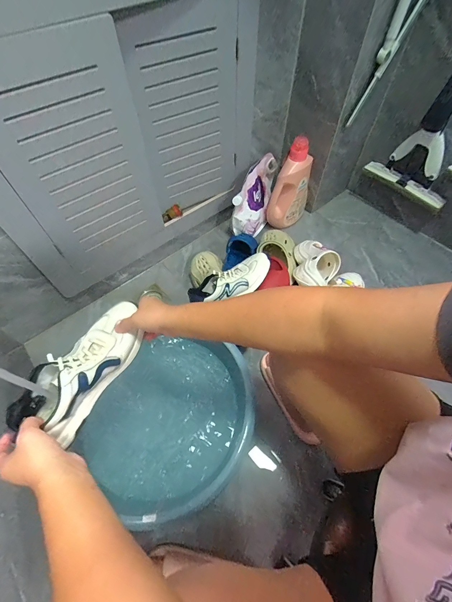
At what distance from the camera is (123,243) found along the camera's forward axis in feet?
3.073

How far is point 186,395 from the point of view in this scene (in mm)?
771

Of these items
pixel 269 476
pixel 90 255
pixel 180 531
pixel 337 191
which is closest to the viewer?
pixel 180 531

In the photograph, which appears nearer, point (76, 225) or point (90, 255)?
point (76, 225)

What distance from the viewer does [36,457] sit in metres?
0.326

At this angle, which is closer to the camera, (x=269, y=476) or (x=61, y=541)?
(x=61, y=541)

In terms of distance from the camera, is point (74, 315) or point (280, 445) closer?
point (280, 445)

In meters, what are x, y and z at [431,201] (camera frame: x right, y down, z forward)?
(0.772, -0.372, 1.073)

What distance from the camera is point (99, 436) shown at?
2.303ft

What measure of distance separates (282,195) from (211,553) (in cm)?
106.9

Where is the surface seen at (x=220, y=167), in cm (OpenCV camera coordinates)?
(-2.0, -47.5, 101.8)

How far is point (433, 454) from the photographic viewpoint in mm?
260

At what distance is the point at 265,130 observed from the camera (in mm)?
1043

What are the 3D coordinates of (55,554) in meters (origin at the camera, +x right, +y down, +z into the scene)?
(-0.158, 0.234, 0.264)

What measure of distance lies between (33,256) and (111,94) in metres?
0.437

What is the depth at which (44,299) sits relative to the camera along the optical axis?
0.855 meters

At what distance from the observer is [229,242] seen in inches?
38.21

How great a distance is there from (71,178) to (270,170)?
0.726 metres

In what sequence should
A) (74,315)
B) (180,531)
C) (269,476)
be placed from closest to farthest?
1. (180,531)
2. (269,476)
3. (74,315)

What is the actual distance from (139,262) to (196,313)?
687 mm

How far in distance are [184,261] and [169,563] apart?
2.844ft

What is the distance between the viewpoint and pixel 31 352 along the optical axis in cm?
91.4

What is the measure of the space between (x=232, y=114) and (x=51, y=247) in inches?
26.33
